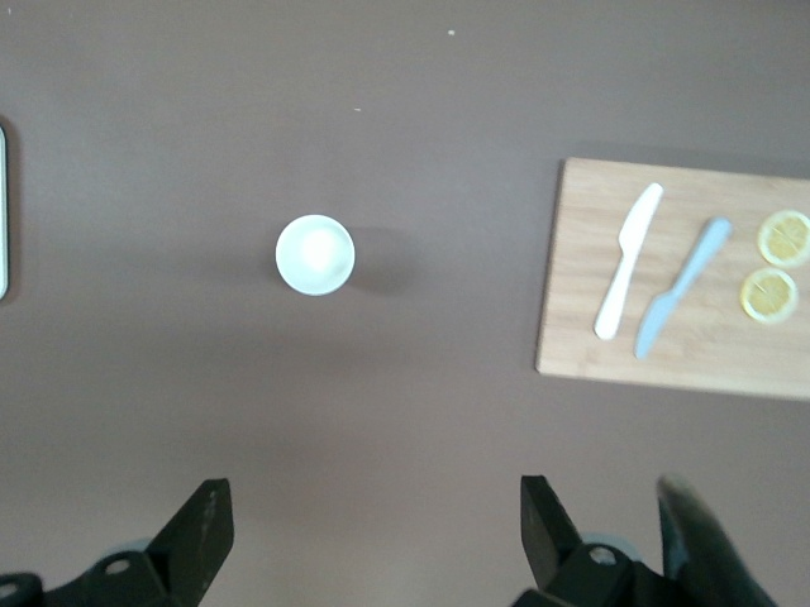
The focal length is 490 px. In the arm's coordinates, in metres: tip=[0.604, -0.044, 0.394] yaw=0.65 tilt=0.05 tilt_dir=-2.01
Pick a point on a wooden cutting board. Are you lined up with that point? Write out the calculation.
Wooden cutting board: pixel (570, 316)
Going straight down, the gripper lands at: (409, 310)
Gap right in the image ≈ 0.177 m
Gap up in the image ≈ -0.008 m
Image right, in the arm's axes = (cos(yaw), sin(yaw)) = (cos(0.65), sin(0.65)) = (0.796, 0.605)
Image up, in the arm's axes = (-sin(yaw), cos(yaw)) = (-0.605, 0.796)
Move = gap right × image right + gap up × image up = 0.177 × (0.796, 0.605) + (-0.008) × (-0.605, 0.796) = (0.146, 0.101) m
Target = tip + move = (0.604, -0.044) + (0.146, 0.101) = (0.750, 0.057) m
Length of the move = √(0.146² + 0.101²) = 0.178 m
Lined up (within 0.02 m)? 0.178 ≥ 0.02, so no
